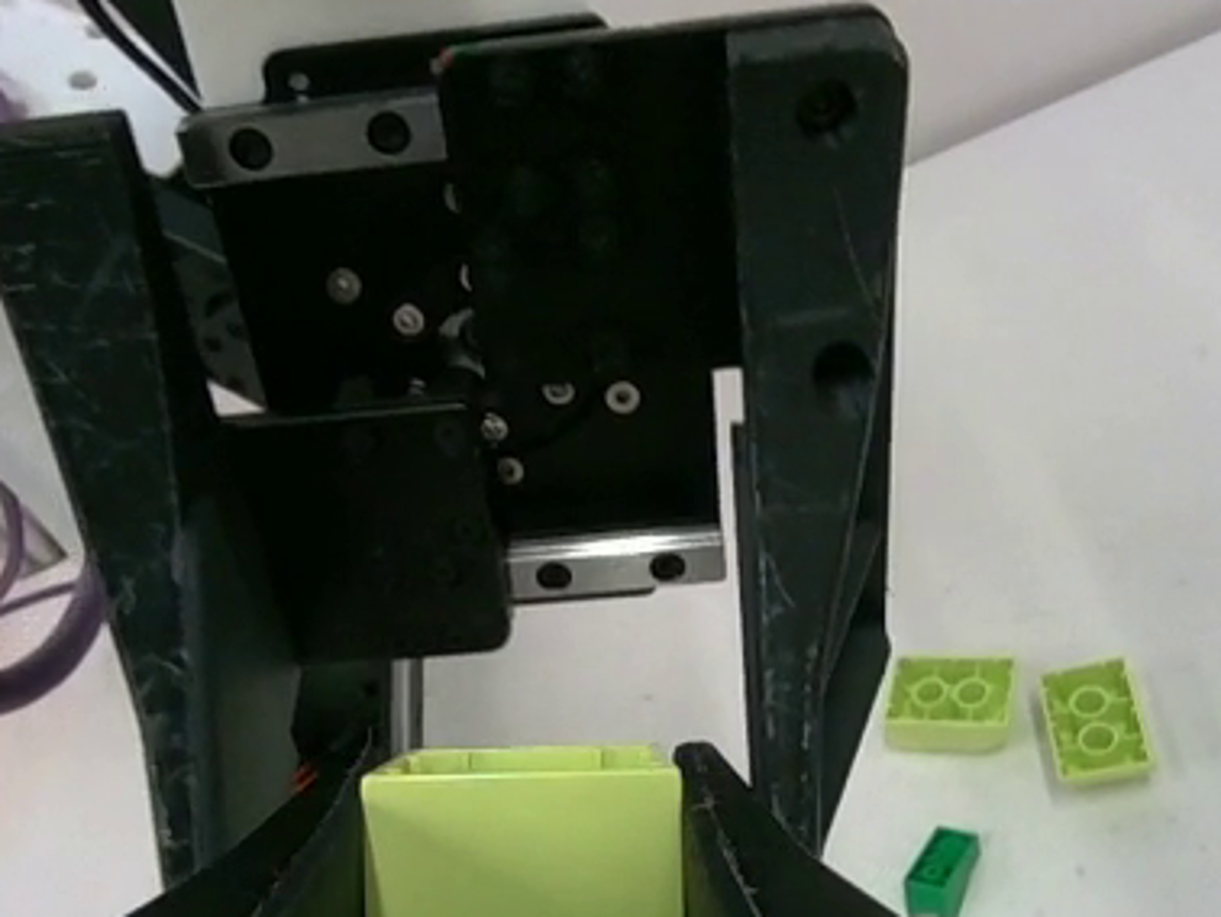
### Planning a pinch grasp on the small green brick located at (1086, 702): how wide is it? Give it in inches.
1.3

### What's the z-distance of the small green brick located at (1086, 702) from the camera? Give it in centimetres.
46.3

